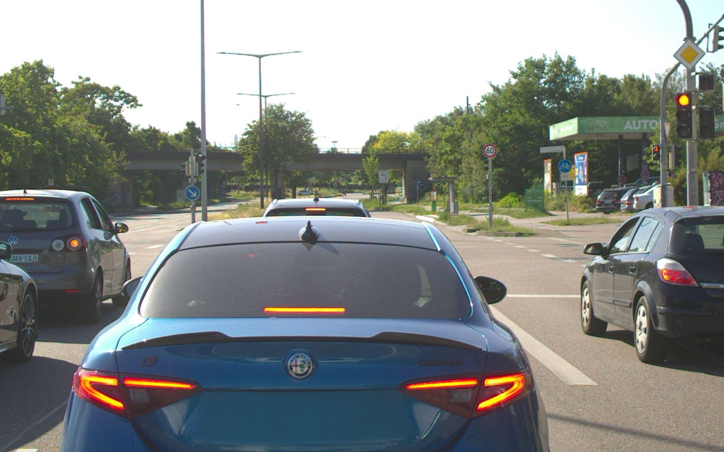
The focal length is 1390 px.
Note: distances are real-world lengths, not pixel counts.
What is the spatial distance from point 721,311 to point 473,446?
26.4 ft

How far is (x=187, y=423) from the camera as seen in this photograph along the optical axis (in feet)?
15.2

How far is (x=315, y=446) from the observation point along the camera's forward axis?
15.1 feet

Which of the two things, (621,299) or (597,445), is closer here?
(597,445)

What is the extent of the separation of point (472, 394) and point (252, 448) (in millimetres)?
753

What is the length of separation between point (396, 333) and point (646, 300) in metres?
8.57

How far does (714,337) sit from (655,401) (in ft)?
6.28

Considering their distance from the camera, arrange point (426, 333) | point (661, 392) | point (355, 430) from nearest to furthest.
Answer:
point (355, 430)
point (426, 333)
point (661, 392)

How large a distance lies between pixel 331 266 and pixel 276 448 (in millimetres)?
688

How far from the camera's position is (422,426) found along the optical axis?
4595 mm

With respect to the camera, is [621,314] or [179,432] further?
[621,314]

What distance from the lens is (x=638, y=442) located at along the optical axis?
346 inches

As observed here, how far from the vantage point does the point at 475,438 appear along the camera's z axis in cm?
461

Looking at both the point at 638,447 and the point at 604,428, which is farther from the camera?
the point at 604,428

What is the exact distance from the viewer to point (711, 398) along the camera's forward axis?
10.8 m

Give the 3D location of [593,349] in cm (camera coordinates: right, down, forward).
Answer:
(235, 125, 1404)

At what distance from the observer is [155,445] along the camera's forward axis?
15.2ft

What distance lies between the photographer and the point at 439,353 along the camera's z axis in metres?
4.70

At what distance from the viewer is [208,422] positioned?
4628 millimetres

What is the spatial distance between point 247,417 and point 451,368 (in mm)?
706

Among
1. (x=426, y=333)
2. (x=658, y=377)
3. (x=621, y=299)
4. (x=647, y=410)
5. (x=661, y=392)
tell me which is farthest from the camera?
(x=621, y=299)

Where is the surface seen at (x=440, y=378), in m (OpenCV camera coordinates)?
(0.26, 0.50, 4.59)

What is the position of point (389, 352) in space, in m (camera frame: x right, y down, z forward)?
(0.09, 0.41, 4.55)
